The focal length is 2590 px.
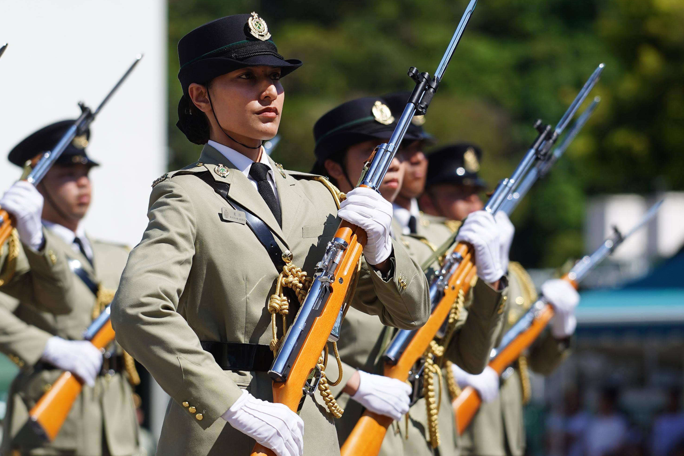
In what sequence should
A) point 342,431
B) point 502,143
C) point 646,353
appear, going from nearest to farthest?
point 342,431, point 646,353, point 502,143

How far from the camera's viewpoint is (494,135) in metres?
78.0

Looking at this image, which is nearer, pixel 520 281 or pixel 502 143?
pixel 520 281

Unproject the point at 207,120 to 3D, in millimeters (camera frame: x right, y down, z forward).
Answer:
(-391, -313, 7538)

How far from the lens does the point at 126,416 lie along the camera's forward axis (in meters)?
11.9

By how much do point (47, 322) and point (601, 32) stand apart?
38337mm

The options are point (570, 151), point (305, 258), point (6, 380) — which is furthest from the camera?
point (570, 151)

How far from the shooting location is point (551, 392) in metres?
22.9

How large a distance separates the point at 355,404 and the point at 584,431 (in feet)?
42.9

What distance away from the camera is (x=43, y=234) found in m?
10.5

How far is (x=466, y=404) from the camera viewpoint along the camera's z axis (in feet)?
39.2

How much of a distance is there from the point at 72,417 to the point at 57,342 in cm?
34

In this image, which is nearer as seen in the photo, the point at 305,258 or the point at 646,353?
the point at 305,258

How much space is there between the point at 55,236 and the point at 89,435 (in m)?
1.01

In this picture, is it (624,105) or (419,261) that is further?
(624,105)

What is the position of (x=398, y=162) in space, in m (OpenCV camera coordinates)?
(0.22, -0.25, 10.11)

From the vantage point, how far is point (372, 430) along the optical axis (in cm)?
870

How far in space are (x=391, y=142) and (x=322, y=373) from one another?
76cm

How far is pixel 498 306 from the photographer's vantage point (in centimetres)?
932

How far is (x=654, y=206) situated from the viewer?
1312cm

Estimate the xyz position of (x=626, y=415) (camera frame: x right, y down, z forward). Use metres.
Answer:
(2.61, 1.72, 23.83)

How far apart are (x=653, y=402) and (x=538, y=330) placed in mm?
11500

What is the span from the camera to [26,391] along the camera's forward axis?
1169 centimetres
